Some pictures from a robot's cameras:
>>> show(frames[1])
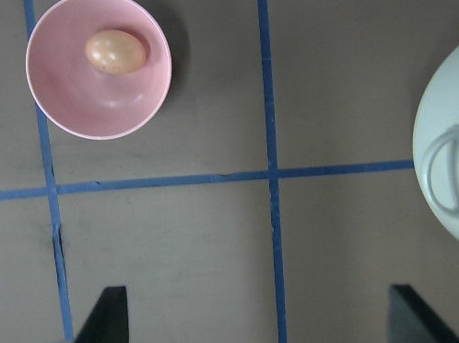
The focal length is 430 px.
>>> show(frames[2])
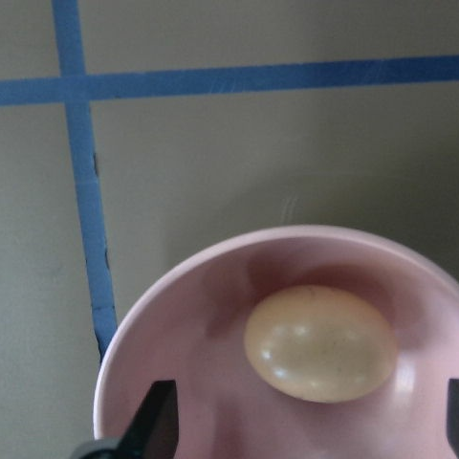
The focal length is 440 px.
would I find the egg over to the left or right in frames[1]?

Left

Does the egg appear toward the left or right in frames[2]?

Right

